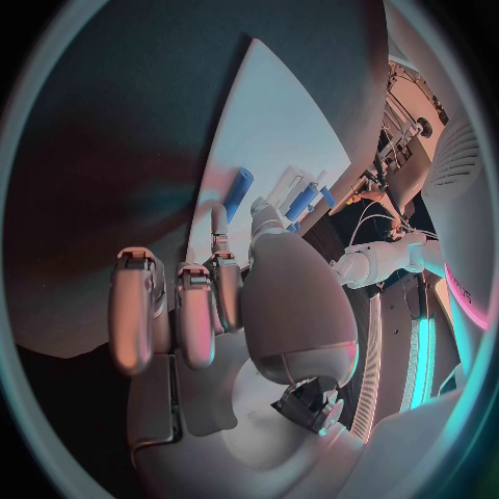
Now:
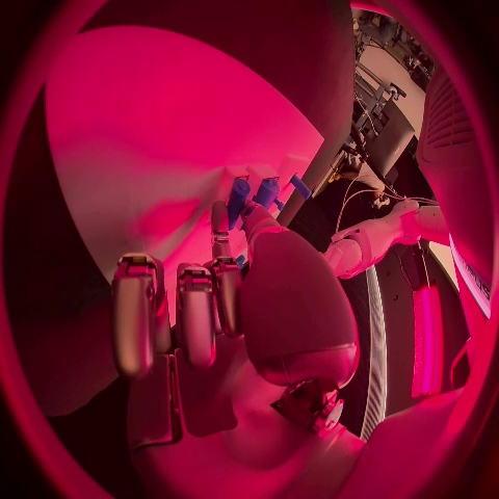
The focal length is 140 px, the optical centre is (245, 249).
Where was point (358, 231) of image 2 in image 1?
[368, 248]
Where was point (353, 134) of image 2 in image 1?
[376, 162]
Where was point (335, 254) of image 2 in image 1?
[345, 264]
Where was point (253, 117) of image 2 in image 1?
[313, 139]
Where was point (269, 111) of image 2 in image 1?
[323, 138]
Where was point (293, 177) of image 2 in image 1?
[324, 187]
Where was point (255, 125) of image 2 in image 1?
[313, 144]
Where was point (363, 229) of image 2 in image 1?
[373, 247]
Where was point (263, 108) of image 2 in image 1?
[320, 135]
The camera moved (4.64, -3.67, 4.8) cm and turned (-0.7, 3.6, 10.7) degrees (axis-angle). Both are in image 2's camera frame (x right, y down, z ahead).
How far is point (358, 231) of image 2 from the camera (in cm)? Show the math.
Same point in image 1: (368, 248)
Lens distortion: too large to triangulate
Depth ≈ 31.6 cm
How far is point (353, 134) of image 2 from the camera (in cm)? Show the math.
Same point in image 1: (376, 162)
Lens distortion: too large to triangulate
Depth ≈ 50.3 cm
